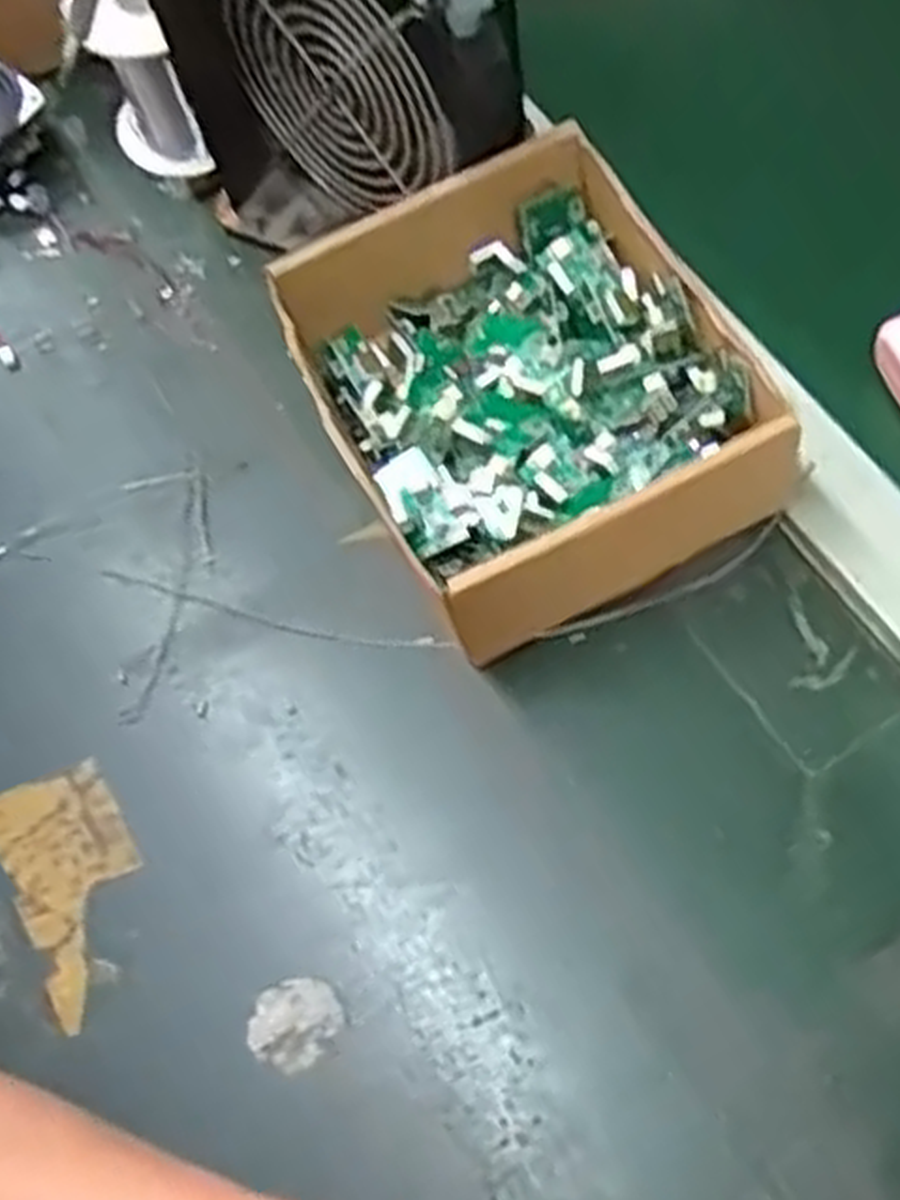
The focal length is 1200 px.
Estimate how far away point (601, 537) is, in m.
0.422
